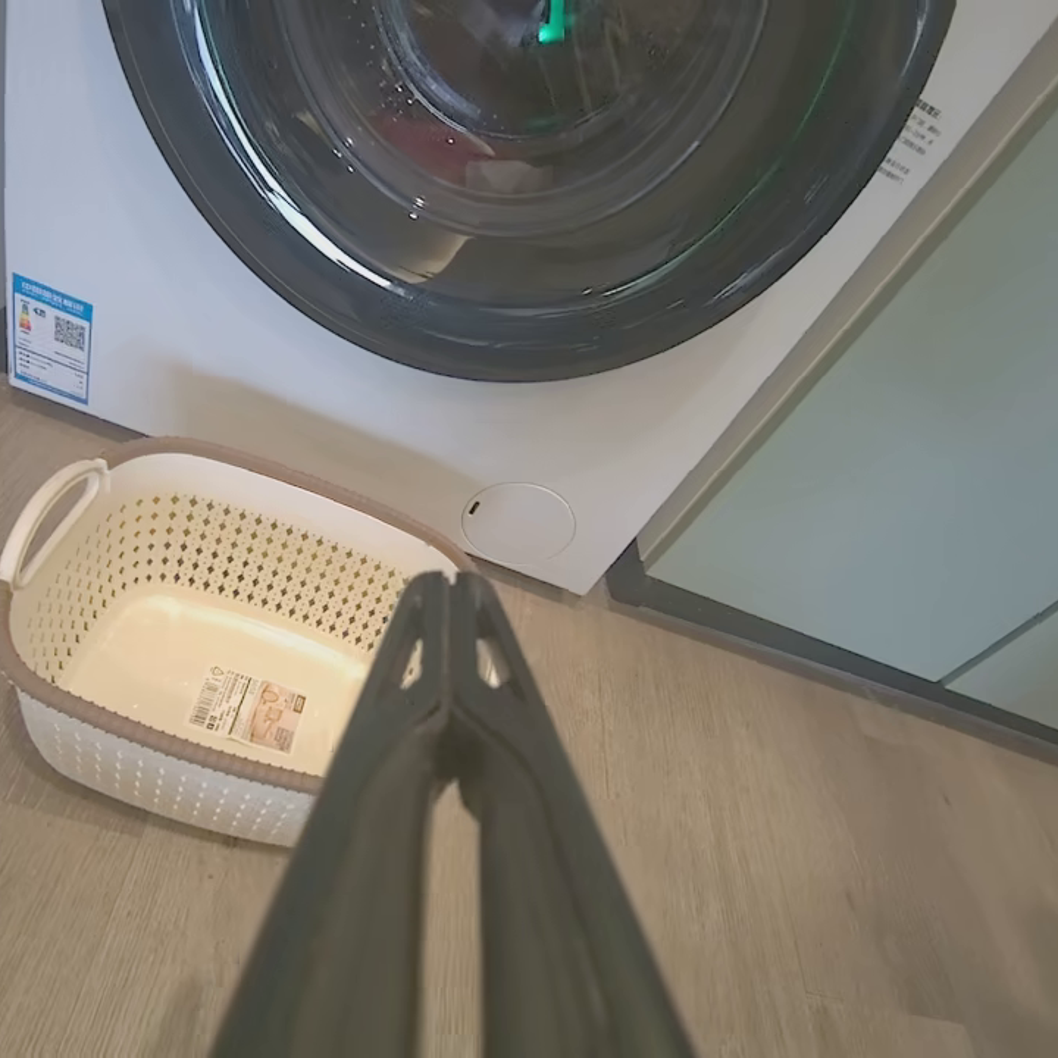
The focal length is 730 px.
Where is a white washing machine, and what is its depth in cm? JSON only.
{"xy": [438, 240], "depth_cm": 53.3}
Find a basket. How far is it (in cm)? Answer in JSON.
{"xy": [190, 614], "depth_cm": 61.5}
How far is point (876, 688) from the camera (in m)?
0.96
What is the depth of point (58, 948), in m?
0.42
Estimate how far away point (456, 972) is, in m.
0.51
